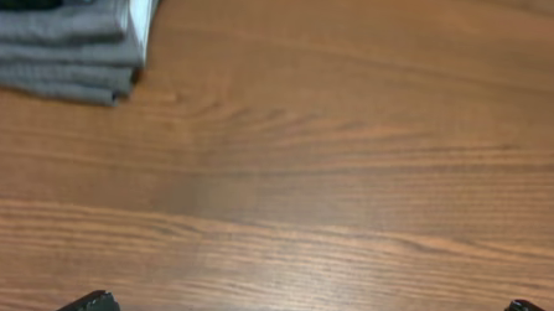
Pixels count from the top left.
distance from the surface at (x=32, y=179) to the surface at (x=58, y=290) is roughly 94 millimeters
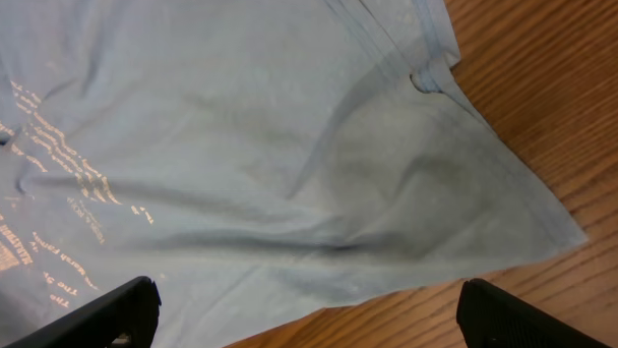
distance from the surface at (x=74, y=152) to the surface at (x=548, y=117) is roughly 370 millimeters
